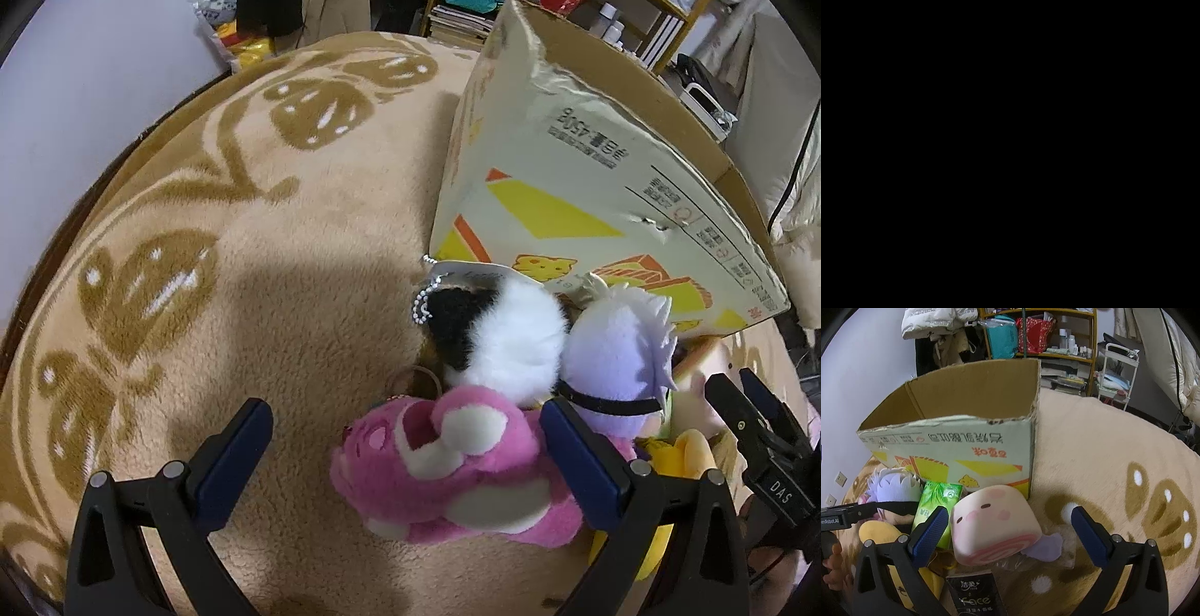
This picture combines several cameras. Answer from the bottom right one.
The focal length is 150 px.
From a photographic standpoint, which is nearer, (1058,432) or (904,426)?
(904,426)

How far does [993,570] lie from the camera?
0.396 ft

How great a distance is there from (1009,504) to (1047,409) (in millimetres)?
229

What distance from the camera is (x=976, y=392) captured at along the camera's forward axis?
8.20 inches

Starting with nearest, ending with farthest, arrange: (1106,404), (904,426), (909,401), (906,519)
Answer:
(904,426) < (906,519) < (909,401) < (1106,404)

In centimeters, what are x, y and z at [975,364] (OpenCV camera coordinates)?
(-4.9, -14.4, 17.0)

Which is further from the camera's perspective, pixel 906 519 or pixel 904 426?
pixel 906 519

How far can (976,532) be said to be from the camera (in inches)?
3.75

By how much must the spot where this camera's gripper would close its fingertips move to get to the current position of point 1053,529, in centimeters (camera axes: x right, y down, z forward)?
(4.5, 3.1, 1.1)

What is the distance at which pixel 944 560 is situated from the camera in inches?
5.05

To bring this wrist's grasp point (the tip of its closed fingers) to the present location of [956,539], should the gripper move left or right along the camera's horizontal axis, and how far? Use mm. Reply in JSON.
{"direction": "left", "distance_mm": 43}

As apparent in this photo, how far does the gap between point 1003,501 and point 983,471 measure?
0.03 meters

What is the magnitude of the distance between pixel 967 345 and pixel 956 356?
0.11 meters

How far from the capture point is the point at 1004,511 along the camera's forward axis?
0.10m

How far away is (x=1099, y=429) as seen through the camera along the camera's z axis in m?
0.23

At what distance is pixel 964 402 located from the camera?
229 mm

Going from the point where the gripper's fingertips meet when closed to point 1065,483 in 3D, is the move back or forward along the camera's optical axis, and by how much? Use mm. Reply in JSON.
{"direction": "forward", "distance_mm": 42}

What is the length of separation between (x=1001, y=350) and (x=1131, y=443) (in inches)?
34.92

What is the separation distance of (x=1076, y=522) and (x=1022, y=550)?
0.06 metres

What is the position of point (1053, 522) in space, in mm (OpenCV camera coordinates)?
(47, 62, 145)

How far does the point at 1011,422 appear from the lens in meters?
0.08

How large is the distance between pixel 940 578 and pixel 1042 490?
0.16 m

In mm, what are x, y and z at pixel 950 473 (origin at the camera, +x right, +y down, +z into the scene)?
(-60, 8, 140)

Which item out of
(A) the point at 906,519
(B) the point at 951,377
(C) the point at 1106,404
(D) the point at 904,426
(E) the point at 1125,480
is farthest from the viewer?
(C) the point at 1106,404

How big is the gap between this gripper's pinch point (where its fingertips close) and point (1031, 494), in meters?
0.05

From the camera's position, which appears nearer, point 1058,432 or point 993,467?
point 993,467

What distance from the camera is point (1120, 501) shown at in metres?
0.14
